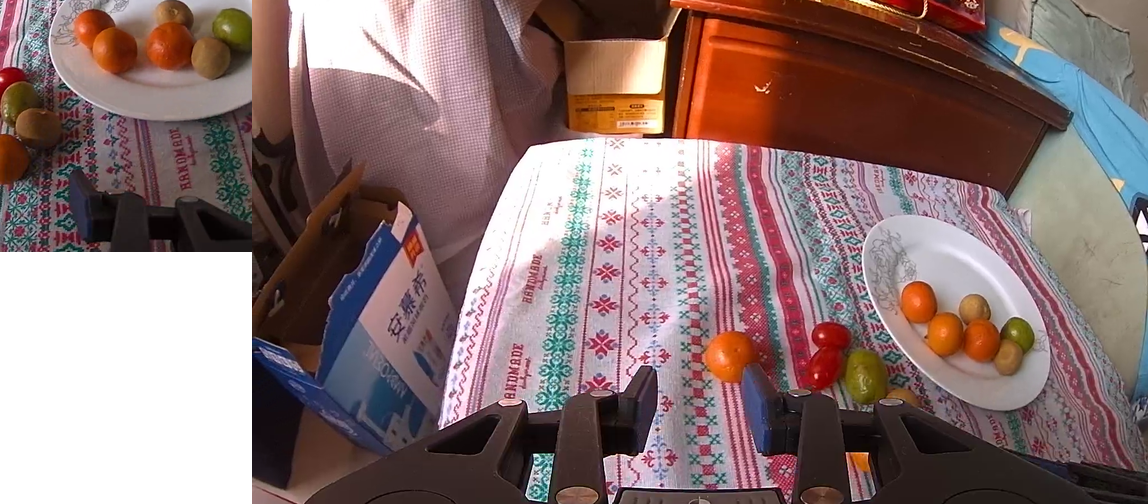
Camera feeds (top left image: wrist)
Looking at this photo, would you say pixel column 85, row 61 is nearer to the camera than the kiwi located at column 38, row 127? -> nope
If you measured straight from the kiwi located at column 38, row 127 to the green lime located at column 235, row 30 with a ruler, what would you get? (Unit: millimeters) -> 141 millimeters
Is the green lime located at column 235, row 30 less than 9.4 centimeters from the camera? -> nope
